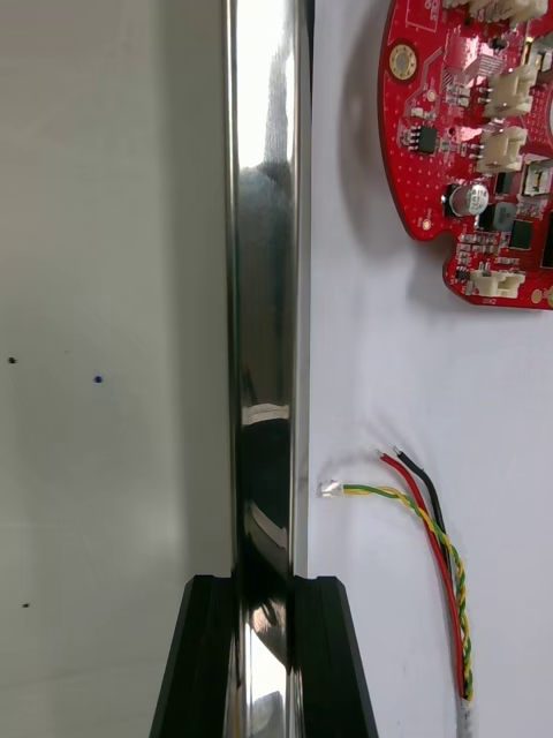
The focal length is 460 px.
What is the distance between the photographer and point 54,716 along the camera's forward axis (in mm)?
142

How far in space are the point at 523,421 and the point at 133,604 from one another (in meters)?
0.145

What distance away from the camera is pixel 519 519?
0.563 ft

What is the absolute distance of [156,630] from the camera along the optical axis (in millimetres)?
142

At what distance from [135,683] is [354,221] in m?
0.160

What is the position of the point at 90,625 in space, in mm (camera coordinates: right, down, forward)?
(-54, 78, 137)

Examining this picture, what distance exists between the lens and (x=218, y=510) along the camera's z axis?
13.7cm

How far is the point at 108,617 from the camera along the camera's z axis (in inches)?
5.44

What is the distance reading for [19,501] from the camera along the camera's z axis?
12.3 centimetres

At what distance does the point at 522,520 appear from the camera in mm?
172

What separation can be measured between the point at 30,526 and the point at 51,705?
0.063m

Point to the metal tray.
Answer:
(269,287)

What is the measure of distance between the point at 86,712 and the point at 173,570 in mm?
57

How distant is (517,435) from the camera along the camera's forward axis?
0.533 ft

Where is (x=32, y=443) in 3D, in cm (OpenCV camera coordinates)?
(-6.2, 2.0, 12.1)
